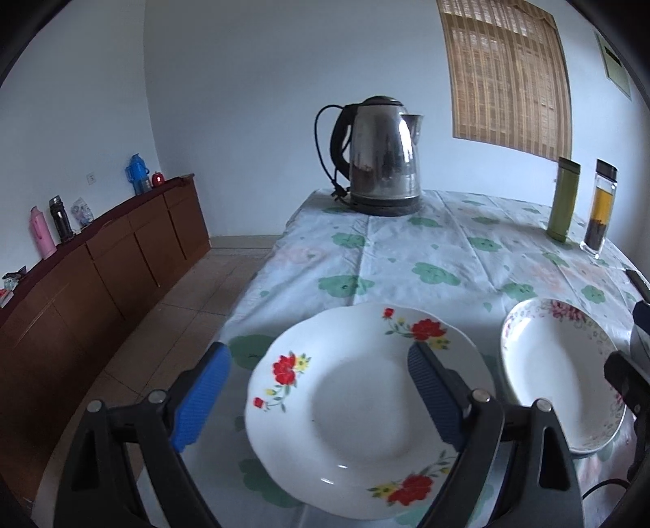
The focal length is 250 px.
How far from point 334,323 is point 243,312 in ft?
0.374

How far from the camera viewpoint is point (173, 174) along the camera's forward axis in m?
1.961

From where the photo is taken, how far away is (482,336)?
0.203 metres

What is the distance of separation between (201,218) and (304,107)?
1379 mm

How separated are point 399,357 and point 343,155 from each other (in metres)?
0.482

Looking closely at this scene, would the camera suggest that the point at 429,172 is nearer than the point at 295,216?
No

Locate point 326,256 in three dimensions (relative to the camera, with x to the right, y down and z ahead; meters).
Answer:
(0.013, -0.031, 0.362)

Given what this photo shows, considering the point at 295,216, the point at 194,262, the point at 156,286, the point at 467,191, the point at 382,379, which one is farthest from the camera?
the point at 194,262

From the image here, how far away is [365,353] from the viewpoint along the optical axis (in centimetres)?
20.6

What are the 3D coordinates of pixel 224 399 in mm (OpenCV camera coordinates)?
(-79, 102, 182)

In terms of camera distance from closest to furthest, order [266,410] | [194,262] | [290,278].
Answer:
1. [266,410]
2. [290,278]
3. [194,262]

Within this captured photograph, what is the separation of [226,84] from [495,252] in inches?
81.07

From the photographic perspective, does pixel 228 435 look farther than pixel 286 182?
No

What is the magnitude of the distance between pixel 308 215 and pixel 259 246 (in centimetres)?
176.5

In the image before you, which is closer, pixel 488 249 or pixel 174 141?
pixel 488 249

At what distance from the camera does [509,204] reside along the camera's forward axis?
20.90 inches

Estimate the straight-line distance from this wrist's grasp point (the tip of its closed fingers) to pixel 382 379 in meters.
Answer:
0.089

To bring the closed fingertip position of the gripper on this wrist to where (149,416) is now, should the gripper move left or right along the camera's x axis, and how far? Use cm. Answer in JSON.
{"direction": "left", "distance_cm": 5.3}

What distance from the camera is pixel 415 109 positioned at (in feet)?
4.219

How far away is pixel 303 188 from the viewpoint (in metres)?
1.815

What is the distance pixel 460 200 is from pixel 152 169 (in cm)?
252.4

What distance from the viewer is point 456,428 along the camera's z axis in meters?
0.061

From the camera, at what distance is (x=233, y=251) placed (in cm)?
220.6

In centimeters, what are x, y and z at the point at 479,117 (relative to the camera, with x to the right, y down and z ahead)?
(114.1, -112.9, 120.2)

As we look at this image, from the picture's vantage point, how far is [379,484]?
0.107 m

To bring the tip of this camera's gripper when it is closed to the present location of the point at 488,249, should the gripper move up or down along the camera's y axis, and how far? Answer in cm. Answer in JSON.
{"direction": "up", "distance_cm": 8.1}

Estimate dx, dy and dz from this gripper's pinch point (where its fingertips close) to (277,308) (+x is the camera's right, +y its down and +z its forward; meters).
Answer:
(-0.044, 0.000, 0.144)
